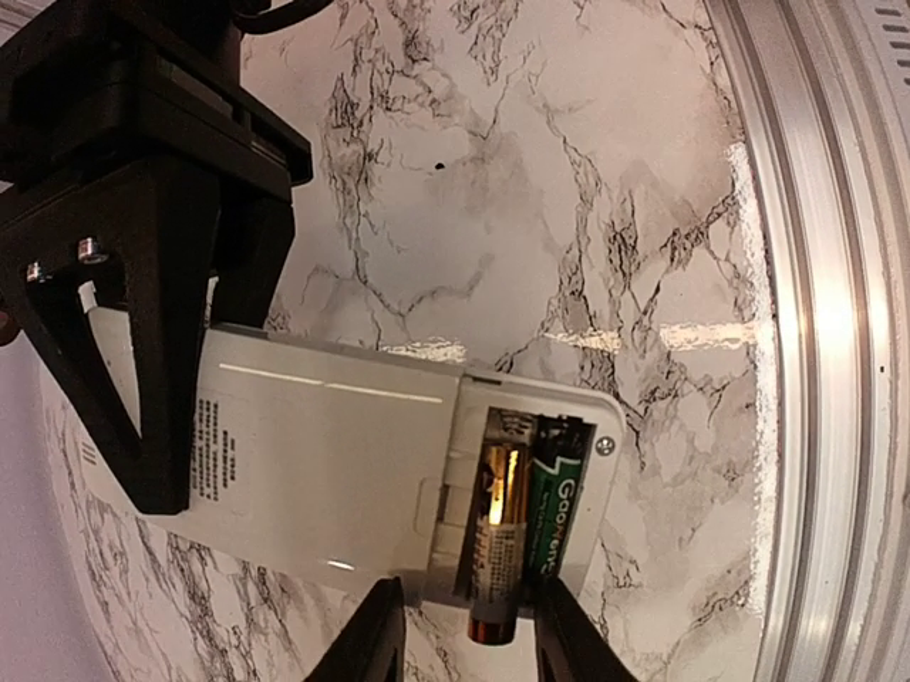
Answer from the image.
Query: how far do the fingers have to go forward to get to the green-labelled battery at 560,448
Answer in a sentence.
Result: The forward distance from the fingertips along the gripper's axis to the green-labelled battery at 560,448 is 0.5 inches.
Query: fingertip offset to the copper battery at 501,522 in gripper frame? Answer in a sentence.
Result: In gripper coordinates, the offset from the fingertips to the copper battery at 501,522 is 0.2 inches right, 0.8 inches up and 0.2 inches forward.
Query: What translation, sideways and vertical only, points the jaws at the green-labelled battery at 560,448? Answer in a sentence.
Result: To point right at the green-labelled battery at 560,448, I need to shift 0.7 inches right and 1.3 inches up.
